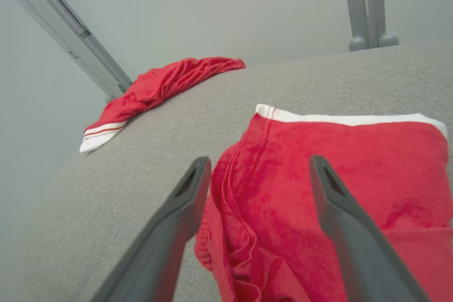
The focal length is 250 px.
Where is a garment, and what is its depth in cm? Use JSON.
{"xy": [166, 81], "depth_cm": 47.7}
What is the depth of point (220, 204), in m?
0.18
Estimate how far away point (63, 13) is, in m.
0.93
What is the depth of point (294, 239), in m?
0.15
